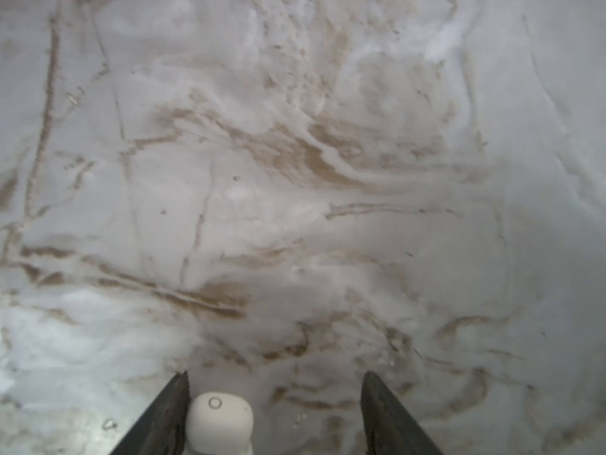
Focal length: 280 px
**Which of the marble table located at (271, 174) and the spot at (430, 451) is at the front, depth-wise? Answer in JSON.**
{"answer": "spot at (430, 451)"}

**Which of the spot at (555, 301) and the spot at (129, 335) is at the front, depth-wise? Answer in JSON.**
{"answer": "spot at (129, 335)"}

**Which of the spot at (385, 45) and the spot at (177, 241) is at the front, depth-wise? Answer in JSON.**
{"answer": "spot at (177, 241)"}

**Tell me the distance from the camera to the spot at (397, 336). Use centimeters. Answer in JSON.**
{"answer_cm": 11.3}

